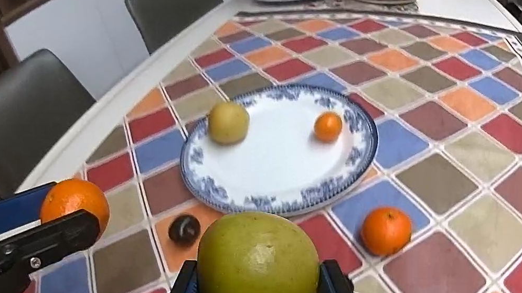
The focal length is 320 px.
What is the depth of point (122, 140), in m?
0.437
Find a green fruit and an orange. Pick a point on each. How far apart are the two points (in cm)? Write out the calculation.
Green fruit: at (257, 273), depth ≈ 9.6 cm
Orange: at (74, 202), depth ≈ 13.7 cm
Gap in the image plane ≈ 9.0 cm
Depth gap = 13.7 - 9.6 = 4.1 cm
Distance = √(gap in the image plane² + depth gap²) = √(9.0² + 4.1²) = 9.9 cm
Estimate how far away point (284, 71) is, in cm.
48.7
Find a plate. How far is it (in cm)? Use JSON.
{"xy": [202, 177], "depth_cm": 33.1}
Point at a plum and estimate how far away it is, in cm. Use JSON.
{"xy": [183, 228], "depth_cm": 27.4}
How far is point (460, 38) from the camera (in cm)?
50.3
